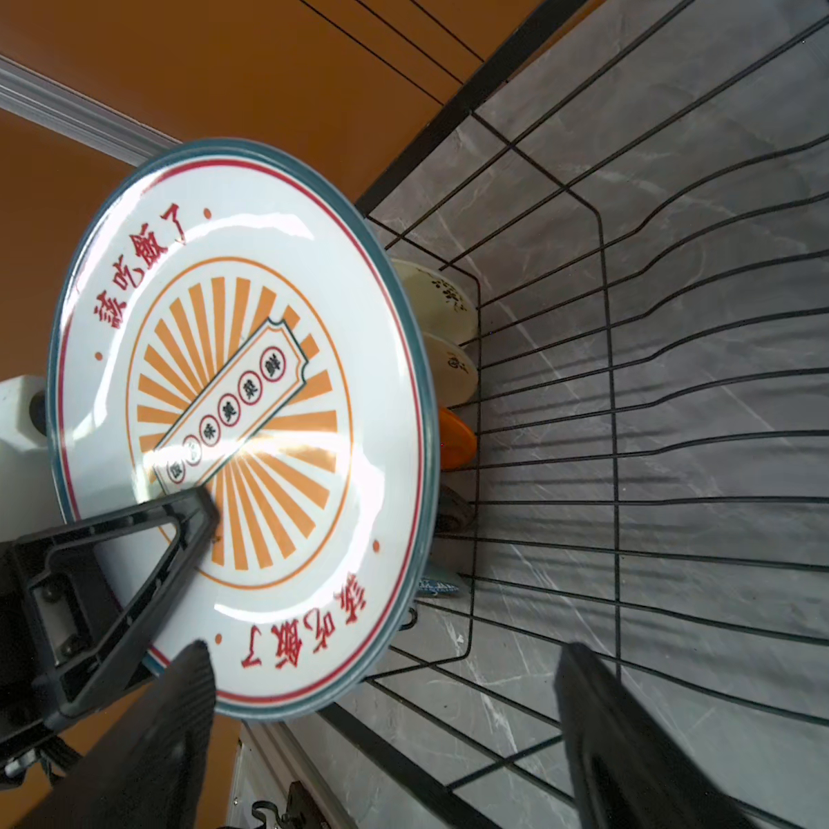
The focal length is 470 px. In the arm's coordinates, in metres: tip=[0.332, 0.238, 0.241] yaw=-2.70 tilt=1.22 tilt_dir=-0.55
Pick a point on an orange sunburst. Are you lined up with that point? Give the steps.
Orange sunburst: at (303, 422)
Going straight down, the gripper lands at: (803, 643)
Gap right in the image ≈ -0.044 m
Gap up in the image ≈ 0.065 m
Image right, in the arm's axes = (cos(yaw), sin(yaw)) = (cos(-2.70), sin(-2.70)) = (-0.904, -0.427)
Image up, in the arm's axes = (-sin(yaw), cos(yaw)) = (0.427, -0.904)
Move = gap right * image right + gap up * image up = -0.044 * (-0.904, -0.427) + 0.065 * (0.427, -0.904) = (0.068, -0.040) m
Target = tip + move = (0.332, 0.238) + (0.068, -0.040) = (0.400, 0.198) m
Length of the move = sqrt(0.068^2 + (-0.040)^2) = 0.079 m
Lined up (within 0.02 m)? 0.079 >= 0.02, so no
